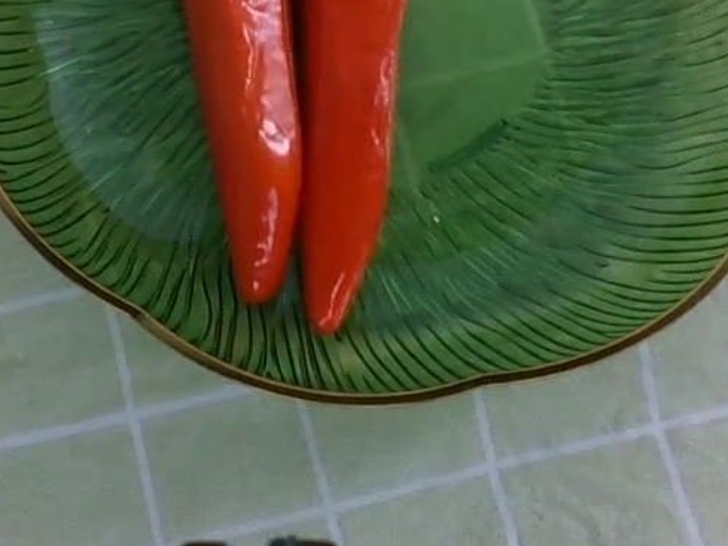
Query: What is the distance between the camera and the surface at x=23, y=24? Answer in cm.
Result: roughly 38.0 cm
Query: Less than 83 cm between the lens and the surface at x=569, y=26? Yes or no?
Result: yes
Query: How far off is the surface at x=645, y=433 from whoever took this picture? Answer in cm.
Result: roughly 38.2 cm
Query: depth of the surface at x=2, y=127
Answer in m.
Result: roughly 0.360 m
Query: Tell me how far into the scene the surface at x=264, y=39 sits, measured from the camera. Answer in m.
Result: roughly 0.369 m
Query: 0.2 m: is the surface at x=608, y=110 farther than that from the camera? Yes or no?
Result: yes
